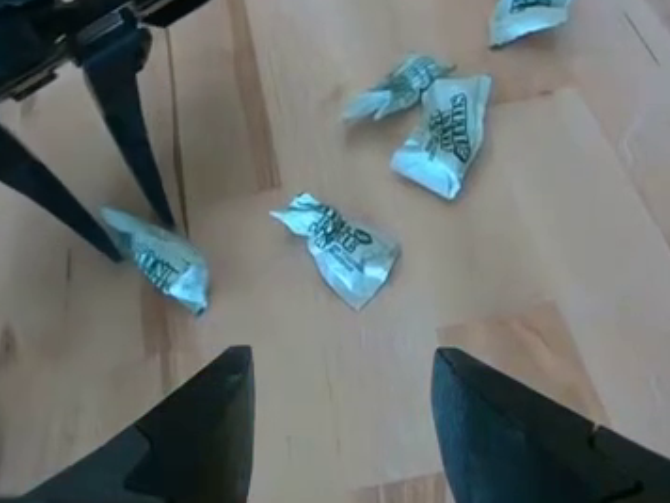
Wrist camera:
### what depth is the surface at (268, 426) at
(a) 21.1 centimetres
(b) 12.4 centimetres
(a)

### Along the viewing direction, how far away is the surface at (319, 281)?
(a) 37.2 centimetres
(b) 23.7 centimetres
(b)

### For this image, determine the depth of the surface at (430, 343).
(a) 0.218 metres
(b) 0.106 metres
(a)

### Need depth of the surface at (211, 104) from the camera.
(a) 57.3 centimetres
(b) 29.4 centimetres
(b)

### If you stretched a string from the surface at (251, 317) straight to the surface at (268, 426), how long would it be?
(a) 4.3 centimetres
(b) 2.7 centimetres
(a)

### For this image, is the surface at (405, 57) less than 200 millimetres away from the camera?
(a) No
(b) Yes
(a)

